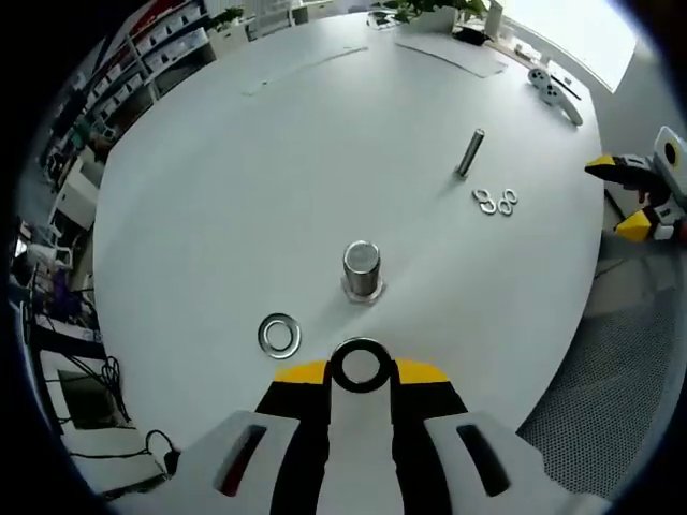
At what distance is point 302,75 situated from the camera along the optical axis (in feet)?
0.993

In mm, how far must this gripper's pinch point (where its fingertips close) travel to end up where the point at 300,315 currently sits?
64

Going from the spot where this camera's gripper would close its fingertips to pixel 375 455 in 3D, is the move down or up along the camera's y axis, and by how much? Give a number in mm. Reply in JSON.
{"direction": "down", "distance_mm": 105}

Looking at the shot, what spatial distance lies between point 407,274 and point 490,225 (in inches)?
3.87

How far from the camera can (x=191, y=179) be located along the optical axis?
0.758 ft

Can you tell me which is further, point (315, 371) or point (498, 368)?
point (498, 368)

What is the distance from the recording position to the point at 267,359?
161mm

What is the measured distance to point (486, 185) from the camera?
205 millimetres

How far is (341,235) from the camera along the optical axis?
0.192 m

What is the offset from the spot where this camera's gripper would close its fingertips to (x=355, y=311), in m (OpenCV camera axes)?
(0.002, -0.011, 0.047)

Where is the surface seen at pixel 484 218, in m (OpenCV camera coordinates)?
(0.124, -0.041, 0.192)

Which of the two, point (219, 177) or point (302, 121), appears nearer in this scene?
point (219, 177)

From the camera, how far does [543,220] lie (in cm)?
19.0

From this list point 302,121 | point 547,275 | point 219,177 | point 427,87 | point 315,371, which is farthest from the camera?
point 427,87

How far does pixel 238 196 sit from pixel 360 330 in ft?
0.599

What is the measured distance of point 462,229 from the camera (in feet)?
0.621

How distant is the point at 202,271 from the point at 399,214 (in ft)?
0.650

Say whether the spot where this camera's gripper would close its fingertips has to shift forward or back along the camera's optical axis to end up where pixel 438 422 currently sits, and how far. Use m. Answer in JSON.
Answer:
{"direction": "back", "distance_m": 0.070}

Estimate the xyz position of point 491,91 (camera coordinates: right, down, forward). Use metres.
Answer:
(0.254, -0.319, 0.281)

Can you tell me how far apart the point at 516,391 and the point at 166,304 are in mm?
355

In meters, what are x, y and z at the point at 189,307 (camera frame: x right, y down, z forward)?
(-0.164, 0.046, 0.176)

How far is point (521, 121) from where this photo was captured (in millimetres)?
251

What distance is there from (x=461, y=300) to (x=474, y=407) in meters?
0.093

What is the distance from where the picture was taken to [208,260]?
191mm

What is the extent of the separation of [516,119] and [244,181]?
0.420 m

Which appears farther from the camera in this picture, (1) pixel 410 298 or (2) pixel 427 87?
(2) pixel 427 87

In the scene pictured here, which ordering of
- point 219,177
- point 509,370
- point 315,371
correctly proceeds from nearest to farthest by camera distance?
1. point 315,371
2. point 509,370
3. point 219,177
